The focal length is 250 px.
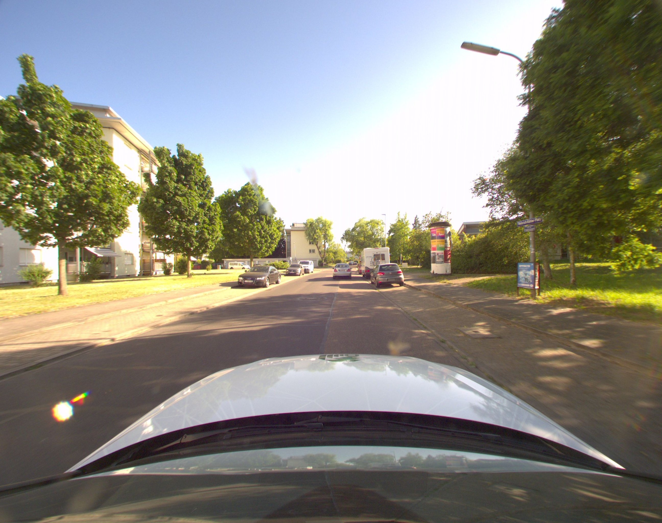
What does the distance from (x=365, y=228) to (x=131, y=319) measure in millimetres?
63816

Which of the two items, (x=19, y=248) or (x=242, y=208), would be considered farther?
(x=242, y=208)

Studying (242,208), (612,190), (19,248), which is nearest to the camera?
(612,190)

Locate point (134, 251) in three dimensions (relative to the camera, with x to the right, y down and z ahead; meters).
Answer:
(-26.77, -1.10, 33.00)

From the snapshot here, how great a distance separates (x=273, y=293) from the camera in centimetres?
1304

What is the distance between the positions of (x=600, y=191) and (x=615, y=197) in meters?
0.28

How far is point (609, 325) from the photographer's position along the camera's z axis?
5.00 m

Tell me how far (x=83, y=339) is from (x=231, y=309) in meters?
3.86

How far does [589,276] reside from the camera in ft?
44.9

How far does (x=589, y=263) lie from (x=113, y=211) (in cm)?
3017

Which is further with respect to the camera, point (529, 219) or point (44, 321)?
point (529, 219)

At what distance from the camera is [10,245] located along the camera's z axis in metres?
19.1

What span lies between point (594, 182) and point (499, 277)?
36.3 ft

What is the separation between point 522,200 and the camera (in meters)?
7.21

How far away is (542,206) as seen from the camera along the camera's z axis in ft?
22.1

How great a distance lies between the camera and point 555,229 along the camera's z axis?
21.4 ft

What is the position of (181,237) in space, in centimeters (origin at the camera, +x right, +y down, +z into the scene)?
(-1245, -182, 1995)

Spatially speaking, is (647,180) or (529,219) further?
(529,219)

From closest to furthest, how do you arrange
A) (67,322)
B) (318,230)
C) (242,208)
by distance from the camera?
(67,322) → (242,208) → (318,230)

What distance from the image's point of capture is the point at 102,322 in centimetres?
672

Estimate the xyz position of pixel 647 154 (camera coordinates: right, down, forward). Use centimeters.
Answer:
(452, -151, 360)

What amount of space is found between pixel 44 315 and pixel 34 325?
130 centimetres

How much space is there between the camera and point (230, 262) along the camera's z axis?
60.1m
